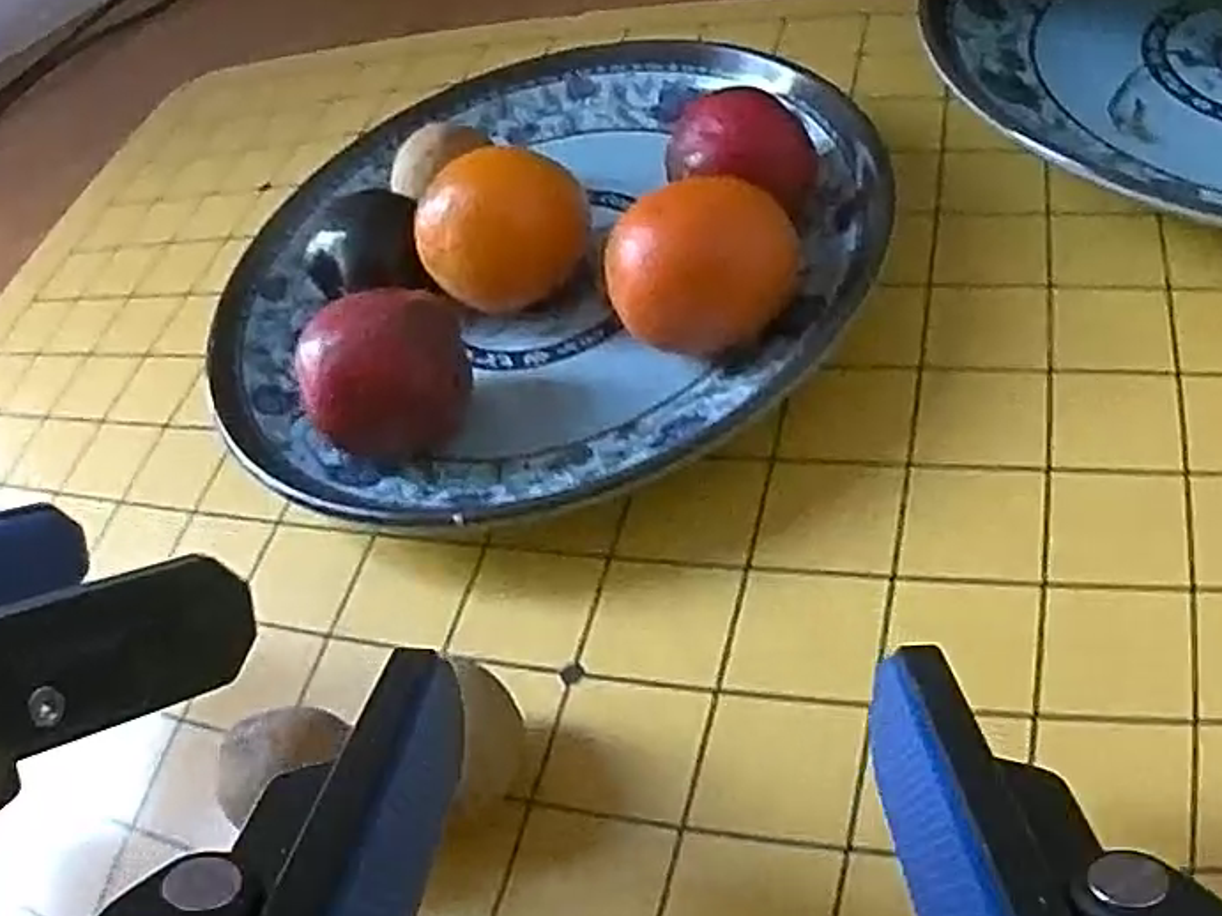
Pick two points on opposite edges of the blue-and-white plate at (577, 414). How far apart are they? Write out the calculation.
Actual size ≈ 14.4 cm
Edge pixels: (214, 401), (888, 166)
Size in pixels = √((888 − 214)² + (401 − 166)²) = 714 px
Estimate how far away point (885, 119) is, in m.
0.248
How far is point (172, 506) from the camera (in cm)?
21.3
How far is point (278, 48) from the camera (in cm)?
37.9
